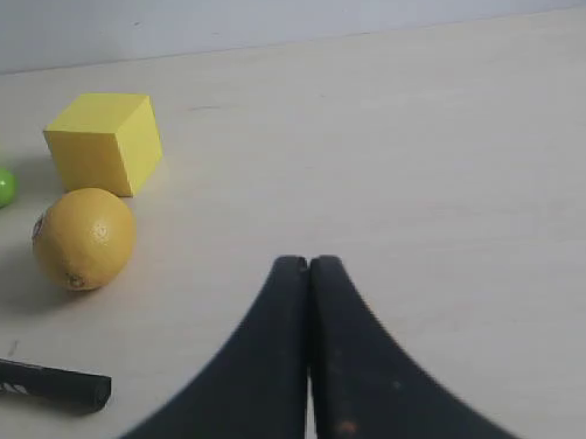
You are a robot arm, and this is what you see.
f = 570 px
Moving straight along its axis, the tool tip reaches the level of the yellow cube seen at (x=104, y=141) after 29.7 centimeters.
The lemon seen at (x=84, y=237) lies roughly 25.4 centimeters from the fingertips.
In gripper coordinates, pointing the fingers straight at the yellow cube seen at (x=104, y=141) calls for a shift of 14.4 centimeters to the left and 7.7 centimeters down.
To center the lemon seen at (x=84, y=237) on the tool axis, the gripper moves 12.7 centimeters to the left and 9.8 centimeters down.
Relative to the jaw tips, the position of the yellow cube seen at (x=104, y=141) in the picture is higher.
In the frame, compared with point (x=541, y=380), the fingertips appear higher.
